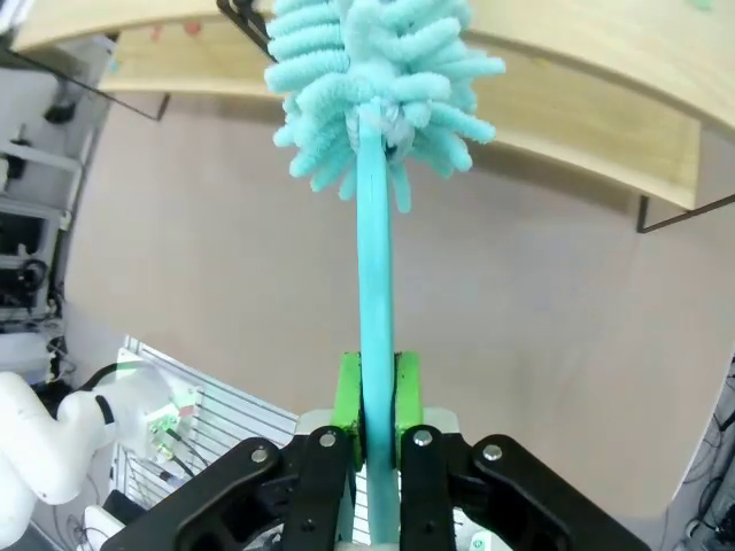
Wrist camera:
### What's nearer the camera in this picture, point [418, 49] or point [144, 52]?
point [418, 49]

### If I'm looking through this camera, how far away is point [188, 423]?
31.0 inches

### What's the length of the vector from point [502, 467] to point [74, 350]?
94.2 inches

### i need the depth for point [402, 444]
4.1 inches

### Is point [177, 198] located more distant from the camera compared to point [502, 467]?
yes

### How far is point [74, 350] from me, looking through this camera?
72.0 inches

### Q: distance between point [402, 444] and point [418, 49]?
4.6 inches

